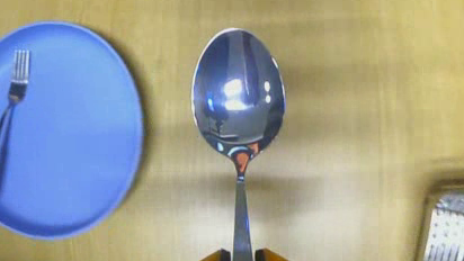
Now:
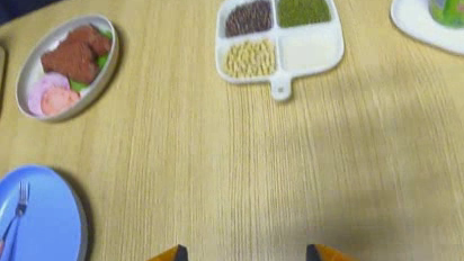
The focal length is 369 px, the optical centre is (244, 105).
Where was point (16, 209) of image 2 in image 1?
[9, 93]
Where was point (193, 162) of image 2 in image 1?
[297, 19]
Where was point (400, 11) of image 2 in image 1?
out of view
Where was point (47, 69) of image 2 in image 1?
out of view
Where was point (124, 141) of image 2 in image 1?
out of view
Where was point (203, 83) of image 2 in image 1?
out of view
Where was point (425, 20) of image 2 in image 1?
out of view
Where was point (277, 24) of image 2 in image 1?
out of view
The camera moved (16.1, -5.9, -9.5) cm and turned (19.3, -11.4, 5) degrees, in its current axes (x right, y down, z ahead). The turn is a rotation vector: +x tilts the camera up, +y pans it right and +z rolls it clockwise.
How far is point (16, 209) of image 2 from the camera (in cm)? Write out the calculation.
In image 1: (9, 93)
Lens distortion: too large to triangulate
Estimated depth ≈ 42.4 cm
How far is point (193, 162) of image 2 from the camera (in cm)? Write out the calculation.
In image 1: (297, 19)
Lens distortion: too large to triangulate
Estimated depth ≈ 40.0 cm
